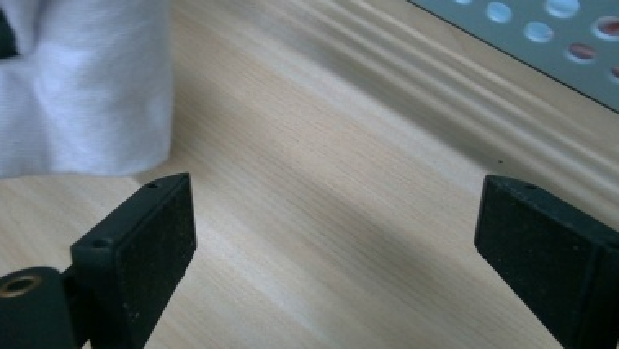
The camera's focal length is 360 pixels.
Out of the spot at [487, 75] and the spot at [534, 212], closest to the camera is the spot at [534, 212].
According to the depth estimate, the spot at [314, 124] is 6.1 inches from the camera.
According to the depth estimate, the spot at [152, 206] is 3.0 inches from the camera.
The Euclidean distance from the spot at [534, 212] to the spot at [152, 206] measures 3.2 inches.
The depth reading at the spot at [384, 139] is 5.9 inches.
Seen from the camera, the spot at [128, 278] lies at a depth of 2.6 inches.
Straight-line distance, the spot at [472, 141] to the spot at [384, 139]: 1.4 inches.
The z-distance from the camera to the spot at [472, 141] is 5.6 inches.
